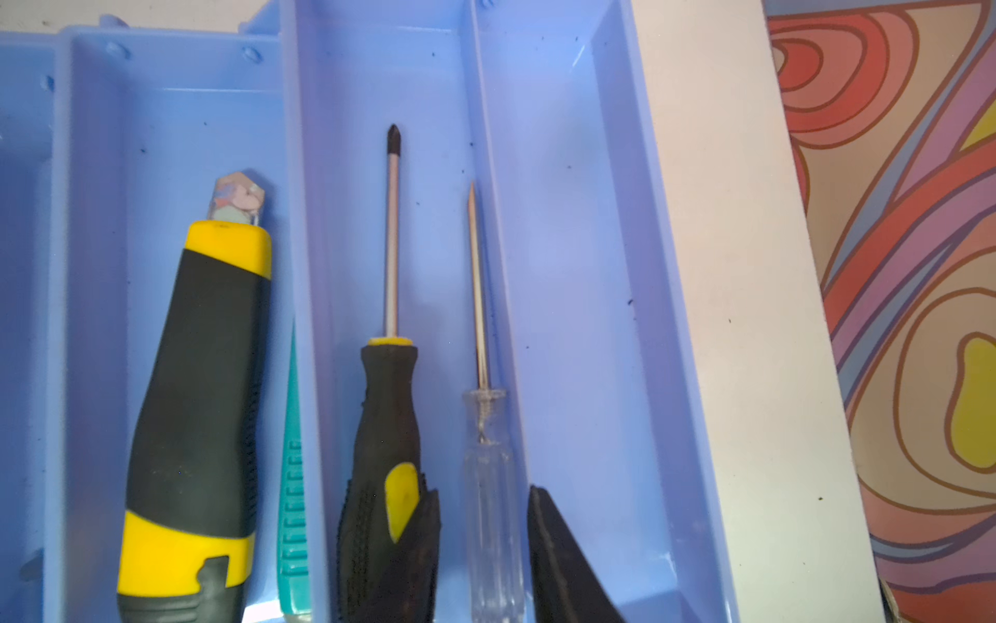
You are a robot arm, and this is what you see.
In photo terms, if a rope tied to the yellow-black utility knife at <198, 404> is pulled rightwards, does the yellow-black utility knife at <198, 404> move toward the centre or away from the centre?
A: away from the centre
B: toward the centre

B

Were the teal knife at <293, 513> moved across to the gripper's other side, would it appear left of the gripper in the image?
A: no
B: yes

A

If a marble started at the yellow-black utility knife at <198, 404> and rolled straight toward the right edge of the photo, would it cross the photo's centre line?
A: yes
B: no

A

